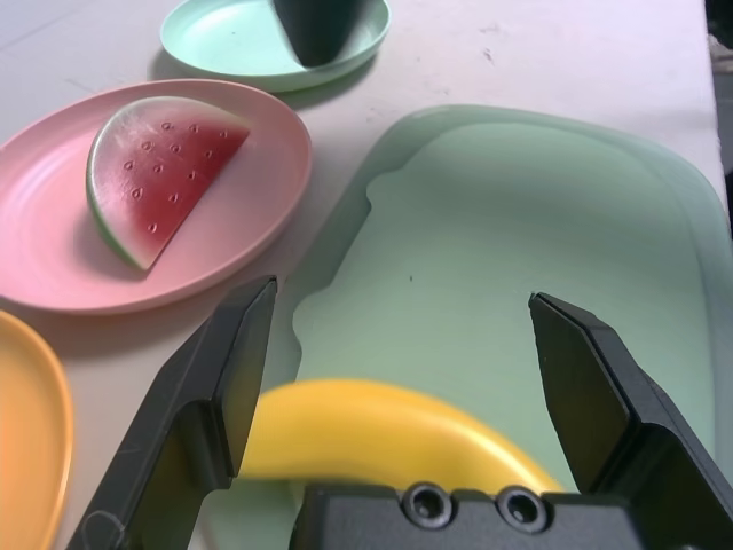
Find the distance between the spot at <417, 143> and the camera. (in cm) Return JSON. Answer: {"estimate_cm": 32.1}
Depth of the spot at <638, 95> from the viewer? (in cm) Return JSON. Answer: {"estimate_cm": 35.4}
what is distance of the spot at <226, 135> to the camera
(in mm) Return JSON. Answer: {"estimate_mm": 311}
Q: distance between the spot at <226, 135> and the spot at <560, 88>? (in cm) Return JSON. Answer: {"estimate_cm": 26.4}
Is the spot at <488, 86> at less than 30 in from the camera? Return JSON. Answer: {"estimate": true}
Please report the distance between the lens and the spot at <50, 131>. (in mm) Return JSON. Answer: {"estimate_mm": 303}
